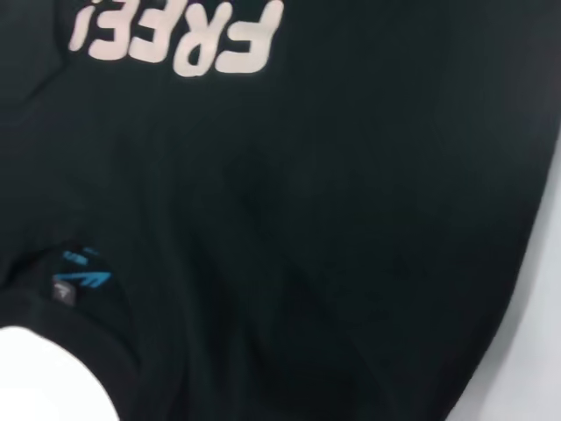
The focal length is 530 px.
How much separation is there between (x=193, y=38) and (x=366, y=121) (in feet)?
0.424

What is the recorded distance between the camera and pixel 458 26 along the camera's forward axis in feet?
0.805

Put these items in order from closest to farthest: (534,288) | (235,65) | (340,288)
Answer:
(534,288), (340,288), (235,65)

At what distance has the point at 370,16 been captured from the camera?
0.267m

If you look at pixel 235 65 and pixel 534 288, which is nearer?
pixel 534 288

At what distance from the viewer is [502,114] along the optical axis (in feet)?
0.759

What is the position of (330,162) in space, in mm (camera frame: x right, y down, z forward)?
(22, -24, 261)

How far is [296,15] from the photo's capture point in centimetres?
28.9

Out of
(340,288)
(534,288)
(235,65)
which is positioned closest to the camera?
(534,288)

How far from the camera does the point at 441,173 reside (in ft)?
0.783

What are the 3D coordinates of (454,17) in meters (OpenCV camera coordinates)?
(0.078, -0.090, 0.247)

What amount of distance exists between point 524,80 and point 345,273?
11.4 cm

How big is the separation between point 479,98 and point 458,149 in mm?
24

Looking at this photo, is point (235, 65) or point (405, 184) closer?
point (405, 184)

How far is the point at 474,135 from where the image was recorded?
0.235 metres

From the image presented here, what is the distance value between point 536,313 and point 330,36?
164mm

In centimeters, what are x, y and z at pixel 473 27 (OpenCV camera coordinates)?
(8.5, -8.3, 24.2)

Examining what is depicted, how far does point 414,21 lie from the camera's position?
0.837ft

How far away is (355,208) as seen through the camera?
25.1 centimetres

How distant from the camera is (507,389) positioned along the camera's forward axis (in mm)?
207

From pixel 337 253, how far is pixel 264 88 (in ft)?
0.330

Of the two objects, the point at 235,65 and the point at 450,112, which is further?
the point at 235,65

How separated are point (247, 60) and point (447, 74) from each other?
0.366 ft
